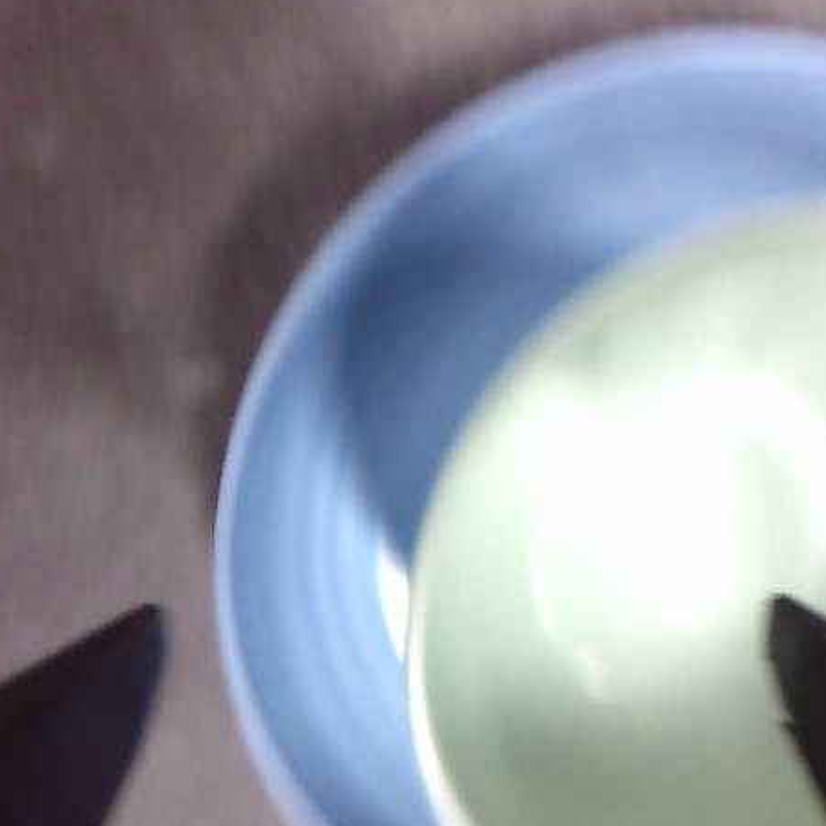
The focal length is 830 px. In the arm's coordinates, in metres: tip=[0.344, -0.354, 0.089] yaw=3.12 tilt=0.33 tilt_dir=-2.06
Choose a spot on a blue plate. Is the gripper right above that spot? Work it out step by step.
Blue plate: at (637, 139)
Going straight down, the gripper lands at: (458, 589)
Offset right in the picture ≈ 0.040 m
Offset up in the picture ≈ 0.084 m
Picture right, in the arm's axes = (cos(yaw), sin(yaw)) = (cos(3.12), sin(3.12)) = (-1.000, 0.022)
Picture up, in the arm's axes = (-sin(yaw), cos(yaw)) = (-0.022, -1.000)
Move = offset right × picture right + offset up × picture up = 0.040 × (-1.000, 0.022) + 0.084 × (-0.022, -1.000) = (-0.042, -0.083) m
Target = tip + move = (0.344, -0.354) + (-0.042, -0.083) = (0.302, -0.437) m
Distance to move = √((-0.042)² + (-0.083)²) = 0.093 m
Lined up (within 0.02 m)? 0.093 ≥ 0.02, so no
